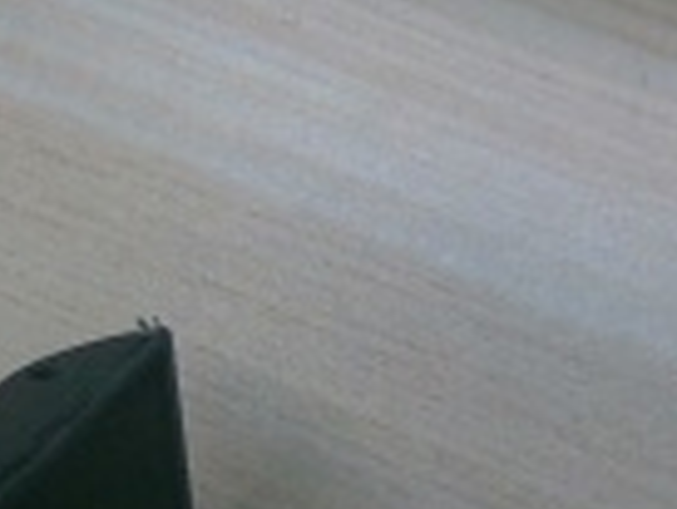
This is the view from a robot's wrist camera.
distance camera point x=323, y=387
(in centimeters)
That's 11.0cm.
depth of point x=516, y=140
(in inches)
It's about 4.8in away.
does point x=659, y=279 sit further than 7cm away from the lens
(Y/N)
Y.
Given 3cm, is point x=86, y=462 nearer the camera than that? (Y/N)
N.
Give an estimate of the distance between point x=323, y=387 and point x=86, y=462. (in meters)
Close to 0.039m.
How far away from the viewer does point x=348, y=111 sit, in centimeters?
Estimated at 12.7cm.
